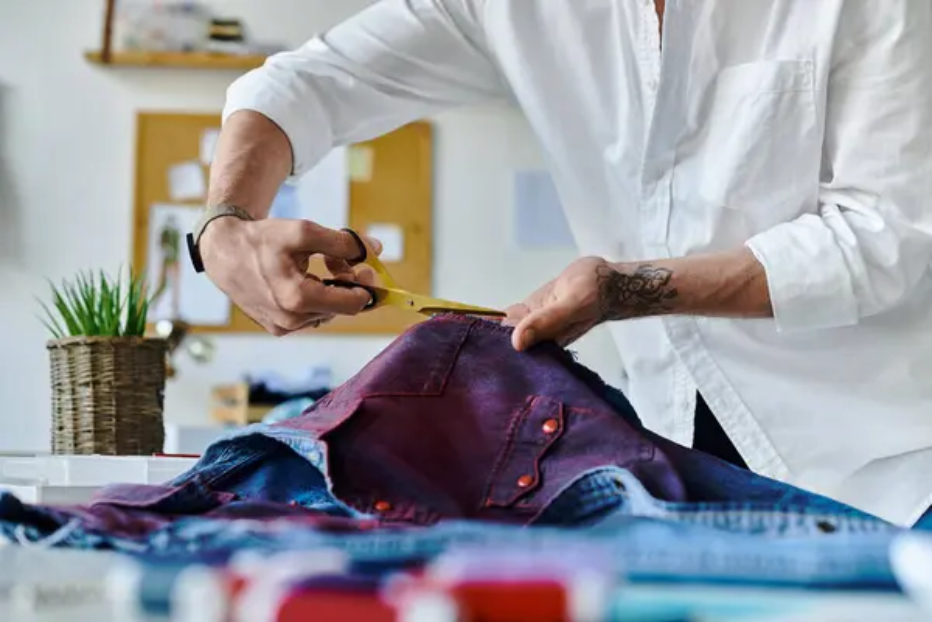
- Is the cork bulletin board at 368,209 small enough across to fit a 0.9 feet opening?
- Nope.
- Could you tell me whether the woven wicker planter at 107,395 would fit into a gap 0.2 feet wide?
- Nope.
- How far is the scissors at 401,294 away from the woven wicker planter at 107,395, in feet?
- approx 1.7 feet
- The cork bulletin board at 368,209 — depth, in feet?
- I'd estimate 12.6 feet.
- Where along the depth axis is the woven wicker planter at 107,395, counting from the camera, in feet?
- I'd estimate 6.3 feet.
